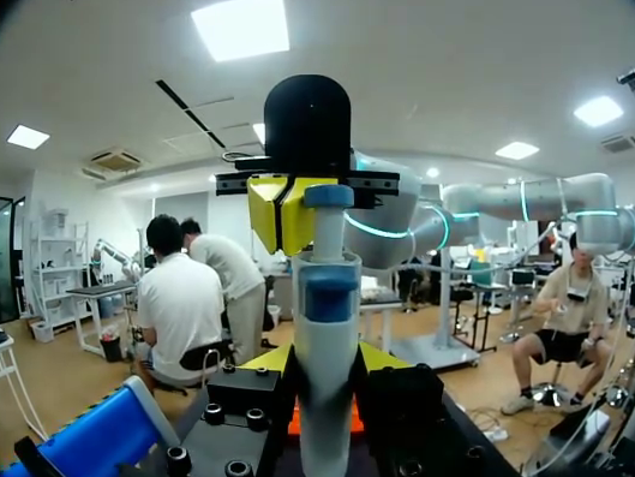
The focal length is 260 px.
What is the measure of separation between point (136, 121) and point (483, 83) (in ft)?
11.817

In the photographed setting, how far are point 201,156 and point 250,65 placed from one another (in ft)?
7.671

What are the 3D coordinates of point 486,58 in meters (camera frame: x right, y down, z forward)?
(1.362, -1.498, 1.338)

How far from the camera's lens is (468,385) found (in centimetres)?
157.0

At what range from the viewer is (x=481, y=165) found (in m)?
3.820

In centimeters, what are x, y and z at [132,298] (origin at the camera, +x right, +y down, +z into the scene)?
(-280.1, 87.2, 303.7)

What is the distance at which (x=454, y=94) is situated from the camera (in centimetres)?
201.8

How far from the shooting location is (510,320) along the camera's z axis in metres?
2.634

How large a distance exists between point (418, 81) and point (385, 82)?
30.9cm

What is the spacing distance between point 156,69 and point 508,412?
3.627 metres

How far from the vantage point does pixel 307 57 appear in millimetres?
1651

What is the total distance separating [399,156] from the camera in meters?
3.787

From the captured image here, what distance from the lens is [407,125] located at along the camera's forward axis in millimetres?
2895

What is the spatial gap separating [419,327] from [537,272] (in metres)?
1.846

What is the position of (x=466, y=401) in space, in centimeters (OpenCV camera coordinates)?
(109.3, 119.3, 135.3)

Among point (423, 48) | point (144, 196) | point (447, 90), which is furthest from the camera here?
point (144, 196)

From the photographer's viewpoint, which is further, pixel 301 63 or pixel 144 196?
pixel 144 196

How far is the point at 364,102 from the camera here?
2397 mm

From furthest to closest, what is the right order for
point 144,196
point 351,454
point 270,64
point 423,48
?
point 144,196 > point 270,64 > point 423,48 > point 351,454

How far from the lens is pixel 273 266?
506.4 centimetres

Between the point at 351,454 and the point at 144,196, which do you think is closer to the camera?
the point at 351,454

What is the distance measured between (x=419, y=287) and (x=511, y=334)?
6.937 feet

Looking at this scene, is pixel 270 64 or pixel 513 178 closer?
pixel 270 64
